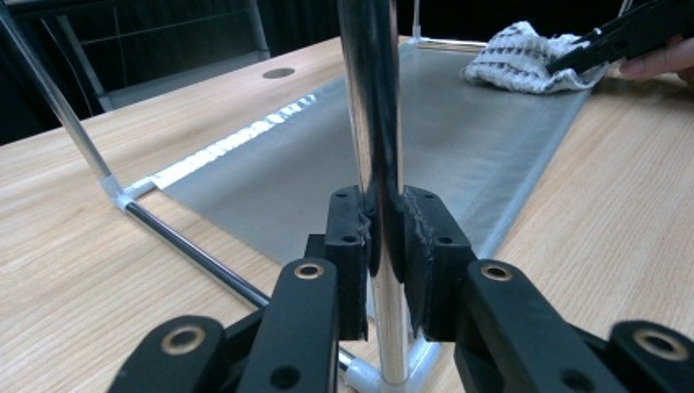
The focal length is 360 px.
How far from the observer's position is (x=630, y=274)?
0.183m

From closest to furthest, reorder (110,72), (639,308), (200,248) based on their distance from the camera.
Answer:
1. (639,308)
2. (200,248)
3. (110,72)

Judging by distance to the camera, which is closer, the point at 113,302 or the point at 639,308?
the point at 639,308

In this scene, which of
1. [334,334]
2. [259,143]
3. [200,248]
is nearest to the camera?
[334,334]

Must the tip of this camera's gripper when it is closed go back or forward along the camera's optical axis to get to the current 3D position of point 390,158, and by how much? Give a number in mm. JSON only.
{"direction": "back", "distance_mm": 33}

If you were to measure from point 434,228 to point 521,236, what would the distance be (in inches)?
6.20

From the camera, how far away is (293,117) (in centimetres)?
39.5

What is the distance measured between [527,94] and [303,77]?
0.959 feet

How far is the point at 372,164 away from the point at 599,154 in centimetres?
27.1

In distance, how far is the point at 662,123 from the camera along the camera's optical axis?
11.84 inches

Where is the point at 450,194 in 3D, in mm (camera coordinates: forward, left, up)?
(253, -73, 2)

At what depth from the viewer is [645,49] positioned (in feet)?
0.990

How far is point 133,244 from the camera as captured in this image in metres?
0.246

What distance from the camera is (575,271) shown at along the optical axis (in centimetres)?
18.8

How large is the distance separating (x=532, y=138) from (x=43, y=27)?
1.680 m

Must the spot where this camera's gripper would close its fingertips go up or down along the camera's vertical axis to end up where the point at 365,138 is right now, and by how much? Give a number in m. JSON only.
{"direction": "up", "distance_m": 0.020}

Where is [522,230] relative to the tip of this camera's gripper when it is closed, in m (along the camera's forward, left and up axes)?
(0.103, -0.098, -0.013)

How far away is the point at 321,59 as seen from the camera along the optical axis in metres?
0.576

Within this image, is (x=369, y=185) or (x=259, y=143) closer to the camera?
(x=369, y=185)

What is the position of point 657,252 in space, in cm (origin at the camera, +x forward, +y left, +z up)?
(19.2, -16.8, -3.0)

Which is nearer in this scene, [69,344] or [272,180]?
[69,344]

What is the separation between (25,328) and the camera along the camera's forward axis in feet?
0.647

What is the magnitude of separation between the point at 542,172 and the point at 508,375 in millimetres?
245

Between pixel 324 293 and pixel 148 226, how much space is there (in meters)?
0.238

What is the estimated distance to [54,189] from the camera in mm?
323

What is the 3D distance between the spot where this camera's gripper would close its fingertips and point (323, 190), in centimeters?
16.3

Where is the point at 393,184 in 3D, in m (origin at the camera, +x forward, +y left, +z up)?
(0.084, -0.011, 0.003)
